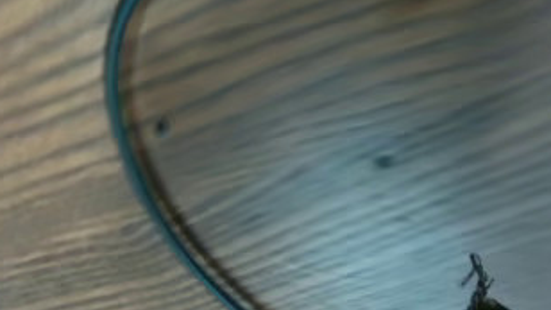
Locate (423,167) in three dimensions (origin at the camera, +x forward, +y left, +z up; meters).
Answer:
(0.154, -0.038, -0.003)

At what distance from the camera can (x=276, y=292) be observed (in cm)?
18.0

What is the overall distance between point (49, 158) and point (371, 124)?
0.303 ft

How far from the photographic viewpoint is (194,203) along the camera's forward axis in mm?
168

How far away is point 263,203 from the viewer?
0.543 feet

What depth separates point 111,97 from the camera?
6.07 inches

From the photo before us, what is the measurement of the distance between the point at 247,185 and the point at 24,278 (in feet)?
0.286

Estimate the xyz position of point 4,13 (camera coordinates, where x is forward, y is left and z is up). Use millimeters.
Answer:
(145, 72, 37)

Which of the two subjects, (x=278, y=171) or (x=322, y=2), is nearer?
(x=322, y=2)

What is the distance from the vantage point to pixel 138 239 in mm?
177

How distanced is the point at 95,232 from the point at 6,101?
4.8 cm

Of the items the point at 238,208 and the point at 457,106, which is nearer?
the point at 457,106

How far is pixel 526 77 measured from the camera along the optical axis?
0.460ft

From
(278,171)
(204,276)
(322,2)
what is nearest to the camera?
(322,2)

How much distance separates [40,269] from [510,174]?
0.145m

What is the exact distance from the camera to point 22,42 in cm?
14.9

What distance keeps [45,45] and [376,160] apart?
0.093 m

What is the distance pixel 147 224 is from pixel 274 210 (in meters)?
0.039

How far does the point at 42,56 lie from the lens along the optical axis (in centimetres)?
15.0

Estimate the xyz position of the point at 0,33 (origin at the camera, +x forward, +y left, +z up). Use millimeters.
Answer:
(148, 74, 33)

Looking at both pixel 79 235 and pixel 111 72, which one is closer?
pixel 111 72

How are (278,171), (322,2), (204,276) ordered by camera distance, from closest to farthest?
(322,2) < (278,171) < (204,276)

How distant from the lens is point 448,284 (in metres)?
0.172
